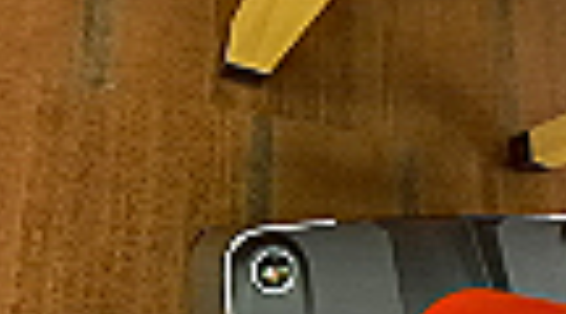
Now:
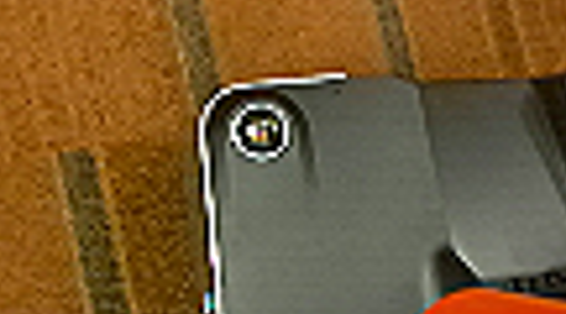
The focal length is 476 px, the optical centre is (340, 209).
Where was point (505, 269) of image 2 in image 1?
out of view
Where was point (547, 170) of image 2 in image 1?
hidden
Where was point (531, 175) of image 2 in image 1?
hidden
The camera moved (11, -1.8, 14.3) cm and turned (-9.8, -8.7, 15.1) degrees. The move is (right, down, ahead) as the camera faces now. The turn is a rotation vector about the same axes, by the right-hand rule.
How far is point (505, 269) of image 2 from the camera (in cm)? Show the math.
In image 1: out of view, so can't triangulate
Depth ~ 49.9 cm
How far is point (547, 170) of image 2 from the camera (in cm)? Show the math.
In image 1: hidden, so can't triangulate
Depth ~ 53.9 cm
